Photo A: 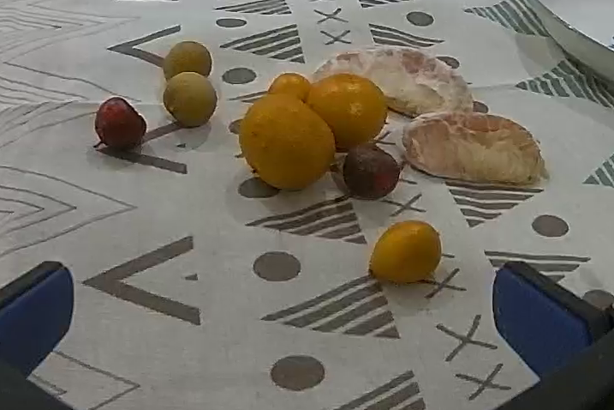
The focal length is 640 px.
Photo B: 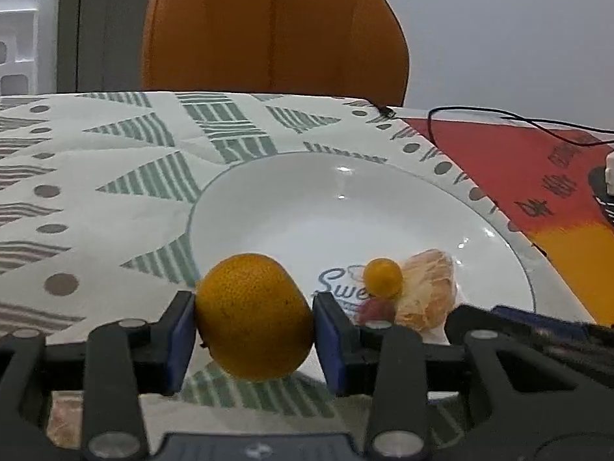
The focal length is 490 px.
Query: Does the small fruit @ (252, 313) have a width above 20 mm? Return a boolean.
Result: True
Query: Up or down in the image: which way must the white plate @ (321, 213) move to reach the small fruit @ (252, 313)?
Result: down
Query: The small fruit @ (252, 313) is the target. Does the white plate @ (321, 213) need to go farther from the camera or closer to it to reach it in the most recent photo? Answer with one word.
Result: closer
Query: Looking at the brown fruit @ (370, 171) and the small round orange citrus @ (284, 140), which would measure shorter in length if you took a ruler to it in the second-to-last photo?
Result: brown fruit
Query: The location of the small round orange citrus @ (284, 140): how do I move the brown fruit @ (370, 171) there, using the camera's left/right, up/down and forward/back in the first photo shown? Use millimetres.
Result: left: 37; up: 14; back: 7
